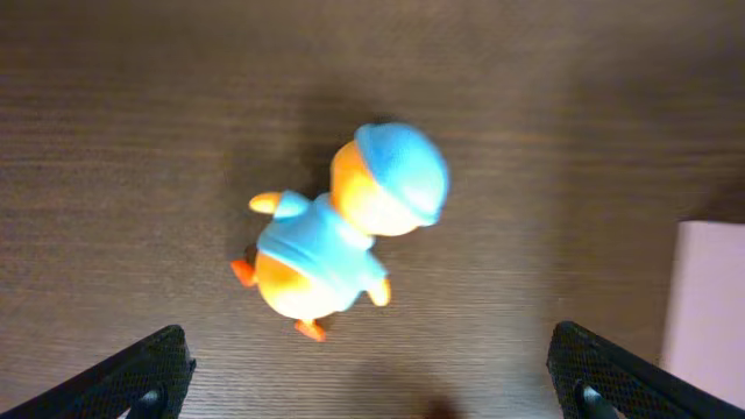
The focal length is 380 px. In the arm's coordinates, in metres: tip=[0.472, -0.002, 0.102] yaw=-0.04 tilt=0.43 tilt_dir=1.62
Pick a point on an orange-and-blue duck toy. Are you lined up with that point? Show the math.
Orange-and-blue duck toy: pixel (317, 268)
Where the gripper would land: (379, 274)
Gap right in the image ≈ -0.026 m
Gap up in the image ≈ 0.007 m
Image right, in the arm's axes = (cos(yaw), sin(yaw)) = (cos(-0.04), sin(-0.04)) = (0.999, -0.040)
Image up, in the arm's axes = (-sin(yaw), cos(yaw)) = (0.040, 0.999)
Move = gap right * image right + gap up * image up = -0.026 * (0.999, -0.040) + 0.007 * (0.040, 0.999) = (-0.026, 0.008) m
Target = tip + move = (0.472, -0.002) + (-0.026, 0.008) = (0.446, 0.006) m
Length of the move = sqrt((-0.026)^2 + 0.008^2) = 0.027 m
Lined up (within 0.02 m)? 0.027 >= 0.02, so no
